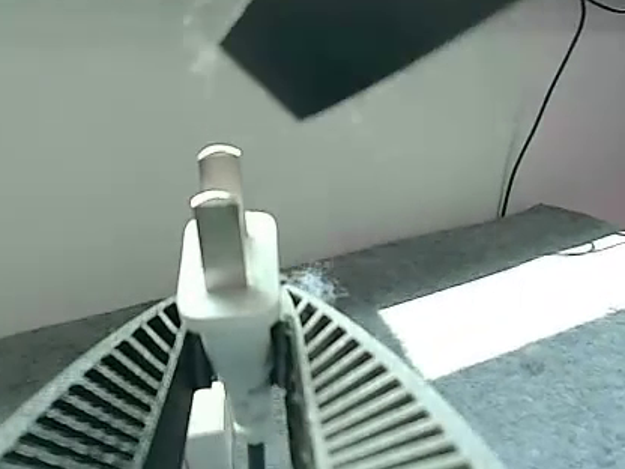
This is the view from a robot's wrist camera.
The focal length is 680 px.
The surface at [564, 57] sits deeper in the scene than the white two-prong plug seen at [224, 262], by 24 in.
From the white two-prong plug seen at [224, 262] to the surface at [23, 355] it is 15 in.
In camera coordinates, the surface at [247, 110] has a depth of 21 in.
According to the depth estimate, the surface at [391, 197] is 25 in from the camera.
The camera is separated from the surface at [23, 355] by 17 in.
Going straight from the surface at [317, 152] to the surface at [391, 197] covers 4 in.
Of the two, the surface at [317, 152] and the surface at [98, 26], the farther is the surface at [317, 152].
